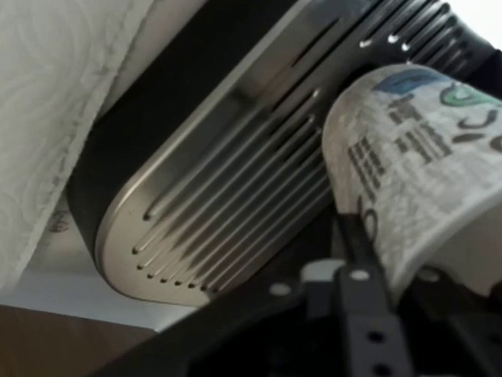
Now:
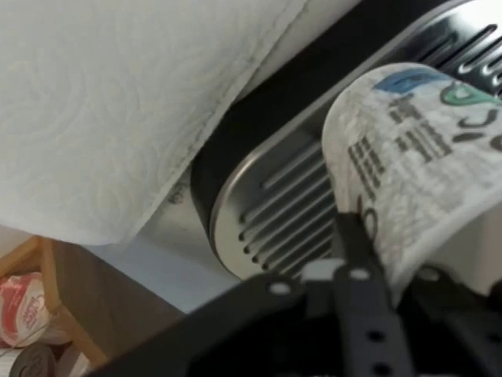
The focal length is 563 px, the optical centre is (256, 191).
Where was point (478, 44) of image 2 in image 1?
[382, 11]
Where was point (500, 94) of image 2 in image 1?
[413, 59]
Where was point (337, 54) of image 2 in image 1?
[207, 53]
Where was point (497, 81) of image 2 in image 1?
[406, 46]
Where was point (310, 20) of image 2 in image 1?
[168, 9]
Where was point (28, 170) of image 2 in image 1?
out of view
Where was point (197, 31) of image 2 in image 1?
[18, 55]
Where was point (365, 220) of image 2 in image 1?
on the gripper
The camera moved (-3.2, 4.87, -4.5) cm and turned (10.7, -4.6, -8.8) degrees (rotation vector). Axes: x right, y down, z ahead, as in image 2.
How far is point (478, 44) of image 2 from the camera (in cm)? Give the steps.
Match in image 1: (382, 11)
Lens distortion: small
With the camera's turn undone = (382, 11) rotated by (-10.7, 4.6, 8.8) degrees = (443, 143)
Shift in y = 143 − 44 = 99 px
Pixels from centre = 143 − 191 = -48 px
Depth = (focal length × move down − pixels from centre × move ahead) ÷ shift = (563 × 4.87 − (-48) × (-4.5)) ÷ 99 = (2741.81 − 216) ÷ 99 = 2525.81 ÷ 99 = 25.5 cm
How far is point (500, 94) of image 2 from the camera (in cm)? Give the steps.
Match in image 1: (413, 59)
Lens distortion: small
With the camera's turn undone = (413, 59) rotated by (-10.7, 4.6, 8.8) degrees = (469, 193)
Shift in y = 193 − 94 = 99 px
Pixels from centre = 193 − 191 = 2 px
Depth = (focal length × move down − pixels from centre × move ahead) ÷ shift = (563 × 4.87 − 2 × (-4.5)) ÷ 99 = (2741.81 − (-9)) ÷ 99 = 2750.81 ÷ 99 = 27.8 cm
